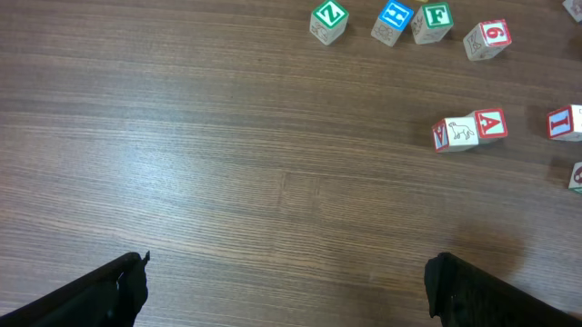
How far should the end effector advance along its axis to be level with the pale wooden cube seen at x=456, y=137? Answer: 20.1 centimetres.
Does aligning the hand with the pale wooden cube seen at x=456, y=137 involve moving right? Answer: Yes.
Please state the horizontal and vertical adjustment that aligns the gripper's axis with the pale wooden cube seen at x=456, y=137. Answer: Right by 16.1 centimetres, down by 3.1 centimetres.
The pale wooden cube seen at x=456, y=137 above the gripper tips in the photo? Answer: Yes.
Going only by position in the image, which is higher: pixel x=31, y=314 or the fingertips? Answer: The fingertips.
